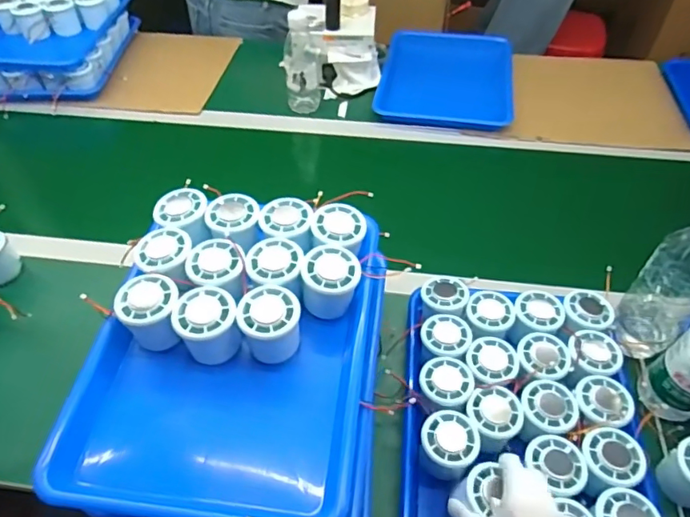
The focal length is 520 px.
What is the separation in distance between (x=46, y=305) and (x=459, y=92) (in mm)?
791

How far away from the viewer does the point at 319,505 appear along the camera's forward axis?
1.363 ft

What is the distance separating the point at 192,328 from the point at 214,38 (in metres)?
1.03

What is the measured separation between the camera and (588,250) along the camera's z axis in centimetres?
86.7

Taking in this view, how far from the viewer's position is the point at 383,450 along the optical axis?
583 mm

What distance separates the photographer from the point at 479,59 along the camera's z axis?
3.465 feet

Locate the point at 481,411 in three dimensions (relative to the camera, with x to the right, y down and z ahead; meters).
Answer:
(0.142, 0.159, 0.535)

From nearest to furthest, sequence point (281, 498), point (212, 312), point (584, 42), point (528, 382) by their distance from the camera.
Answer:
point (281, 498) < point (212, 312) < point (528, 382) < point (584, 42)

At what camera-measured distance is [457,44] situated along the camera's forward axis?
1101 mm

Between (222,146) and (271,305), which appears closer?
(271,305)

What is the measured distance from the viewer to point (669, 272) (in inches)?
21.29

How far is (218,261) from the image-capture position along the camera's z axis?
1.678ft

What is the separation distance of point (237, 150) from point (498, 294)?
71.2cm

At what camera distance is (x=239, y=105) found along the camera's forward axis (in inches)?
41.05

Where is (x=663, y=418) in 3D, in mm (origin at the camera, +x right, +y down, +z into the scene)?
(368, 185, 595)

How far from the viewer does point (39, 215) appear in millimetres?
1150

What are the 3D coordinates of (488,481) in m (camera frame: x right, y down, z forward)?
(0.133, 0.206, 0.477)

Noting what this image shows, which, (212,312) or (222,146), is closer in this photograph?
(212,312)

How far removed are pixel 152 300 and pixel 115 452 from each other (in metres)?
0.14

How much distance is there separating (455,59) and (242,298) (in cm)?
80.8

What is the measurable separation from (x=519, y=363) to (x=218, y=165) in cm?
81.3

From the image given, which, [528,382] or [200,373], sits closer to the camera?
[200,373]

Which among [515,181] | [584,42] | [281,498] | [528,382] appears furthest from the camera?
[584,42]
